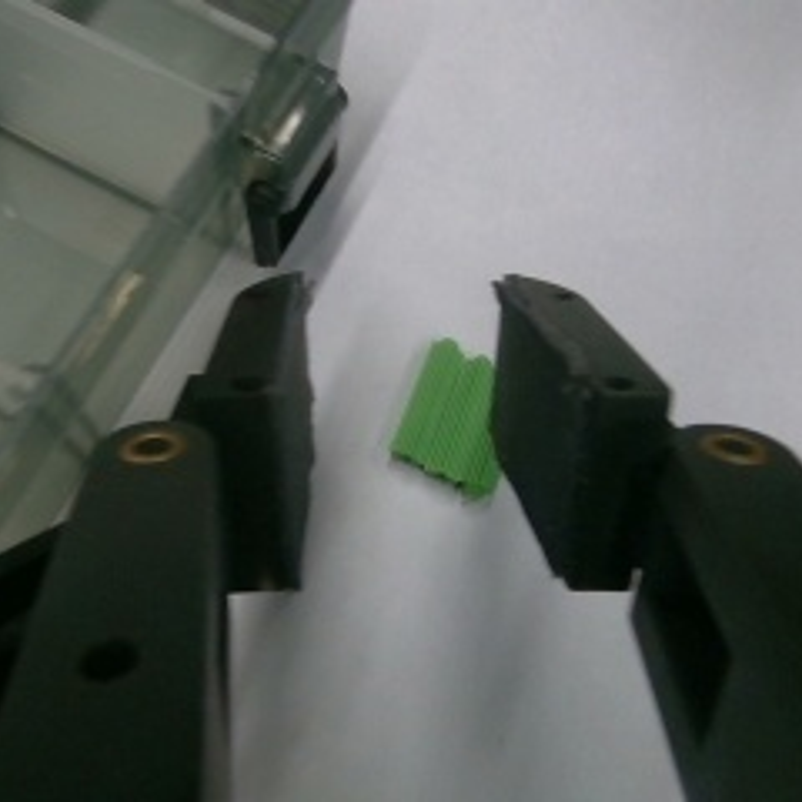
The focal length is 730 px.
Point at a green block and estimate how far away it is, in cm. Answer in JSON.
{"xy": [449, 416], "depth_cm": 13.5}
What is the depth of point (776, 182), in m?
0.170
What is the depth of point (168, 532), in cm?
6.2
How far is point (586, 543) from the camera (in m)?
0.082
